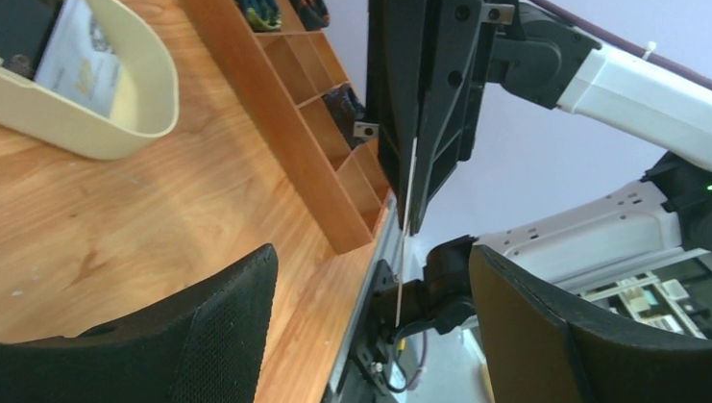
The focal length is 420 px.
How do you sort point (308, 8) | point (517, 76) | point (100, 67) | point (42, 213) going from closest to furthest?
1. point (42, 213)
2. point (100, 67)
3. point (517, 76)
4. point (308, 8)

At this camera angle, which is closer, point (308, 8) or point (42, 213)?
point (42, 213)

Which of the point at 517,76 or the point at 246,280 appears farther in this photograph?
the point at 517,76

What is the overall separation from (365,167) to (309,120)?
12.5 cm

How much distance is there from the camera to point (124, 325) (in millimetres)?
77

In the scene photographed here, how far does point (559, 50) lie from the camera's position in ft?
0.947

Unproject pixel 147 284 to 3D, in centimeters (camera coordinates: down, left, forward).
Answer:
(5.1, 13.0, 26.4)

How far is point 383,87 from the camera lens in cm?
24.0

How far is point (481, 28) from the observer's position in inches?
9.23

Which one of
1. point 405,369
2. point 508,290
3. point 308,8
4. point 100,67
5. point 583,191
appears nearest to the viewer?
point 508,290

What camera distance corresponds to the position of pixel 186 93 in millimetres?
376

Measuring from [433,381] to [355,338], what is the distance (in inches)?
8.68

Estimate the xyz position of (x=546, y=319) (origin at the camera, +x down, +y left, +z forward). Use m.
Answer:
(0.023, -0.037, 0.080)

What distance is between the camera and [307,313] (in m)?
0.401

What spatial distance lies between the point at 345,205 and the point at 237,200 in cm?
13.4

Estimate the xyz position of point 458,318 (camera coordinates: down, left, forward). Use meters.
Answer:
(0.129, -0.114, 0.452)

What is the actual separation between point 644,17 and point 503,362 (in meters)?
0.717

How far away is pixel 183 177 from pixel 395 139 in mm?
184

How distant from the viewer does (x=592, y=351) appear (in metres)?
0.062

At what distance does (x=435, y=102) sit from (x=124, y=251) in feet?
0.674

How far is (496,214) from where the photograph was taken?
78.2cm

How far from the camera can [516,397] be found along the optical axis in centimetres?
9.6

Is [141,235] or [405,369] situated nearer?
[141,235]
